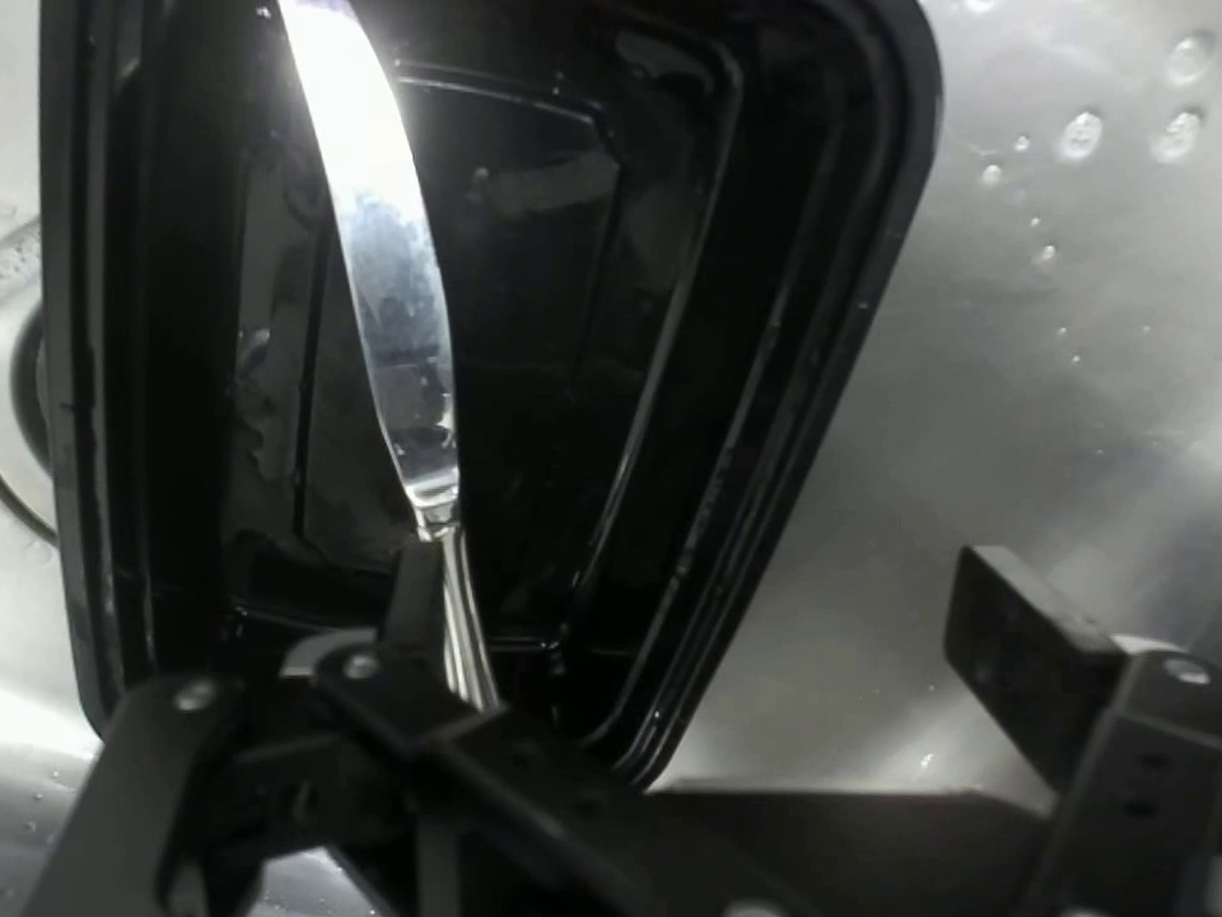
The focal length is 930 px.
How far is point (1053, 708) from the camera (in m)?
0.132
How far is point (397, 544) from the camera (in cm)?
25.9
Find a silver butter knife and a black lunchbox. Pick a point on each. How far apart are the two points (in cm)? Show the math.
Silver butter knife: at (399, 287), depth ≈ 19.9 cm
Black lunchbox: at (800, 273), depth ≈ 18.4 cm
Offset in the image plane ≈ 8.1 cm
Depth offset = 19.9 - 18.4 = 1.5 cm
Total distance = √(offset in the image plane² + depth offset²) = √(8.1² + 1.5²) = 8.2 cm
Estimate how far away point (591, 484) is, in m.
0.256
